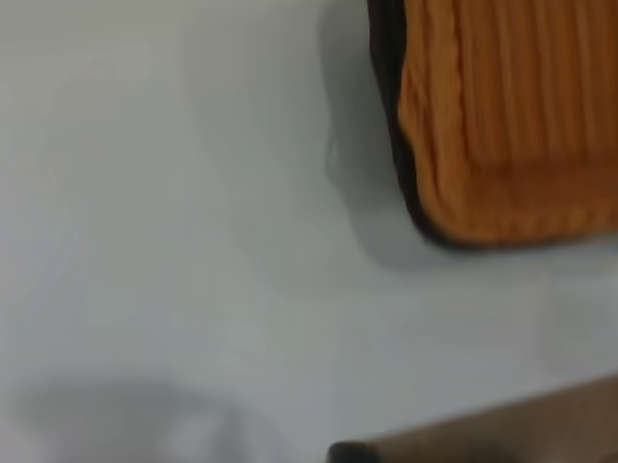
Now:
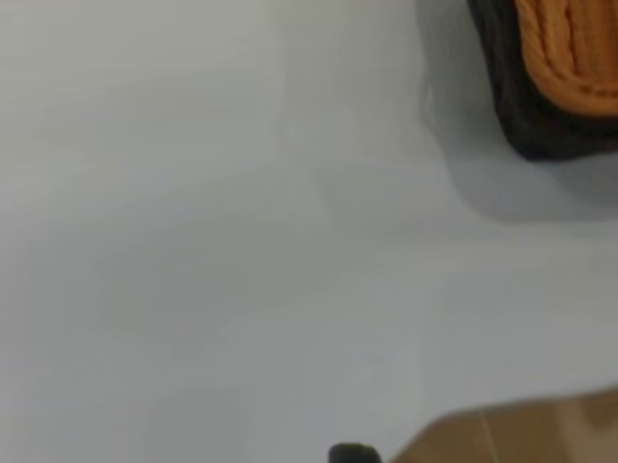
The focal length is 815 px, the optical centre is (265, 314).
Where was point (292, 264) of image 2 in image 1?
[215, 361]
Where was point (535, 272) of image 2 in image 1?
[439, 355]
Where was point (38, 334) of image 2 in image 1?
out of view
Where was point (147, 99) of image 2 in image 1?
[57, 183]
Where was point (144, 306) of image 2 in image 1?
[74, 416]
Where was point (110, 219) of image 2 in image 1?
[31, 324]
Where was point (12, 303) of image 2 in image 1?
out of view
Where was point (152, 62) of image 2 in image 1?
[59, 137]
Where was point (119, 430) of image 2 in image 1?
out of view
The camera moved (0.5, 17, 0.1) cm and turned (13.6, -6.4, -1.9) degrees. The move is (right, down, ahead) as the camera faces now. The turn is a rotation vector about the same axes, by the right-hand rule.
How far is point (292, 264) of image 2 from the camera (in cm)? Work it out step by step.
Same point in image 1: (215, 361)
Lens distortion: small
Without the rotation = (215, 361) rotated by (-13.6, 6.4, 1.9) degrees = (301, 561)
Shift in y = 561 − 264 = 297 px
Pixels from centre = 561 − 314 = 247 px
Depth = (focal length × move down − pixels from centre × move ahead) / shift = (815 × 17 − 247 × 0.1) / 297 = (13855 − 24.7) / 297 = 13830.3 / 297 = 46.6 cm
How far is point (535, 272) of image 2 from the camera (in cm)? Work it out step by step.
Same point in image 1: (439, 355)
Lens distortion: small
Without the rotation = (439, 355) rotated by (-13.6, 6.4, 1.9) degrees = (542, 568)
Shift in y = 568 − 272 = 296 px
Pixels from centre = 568 − 314 = 254 px
Depth = (focal length × move down − pixels from centre × move ahead) / shift = (815 × 17 − 254 × 0.1) / 296 = (13855 − 25.4) / 296 = 13829.6 / 296 = 46.7 cm
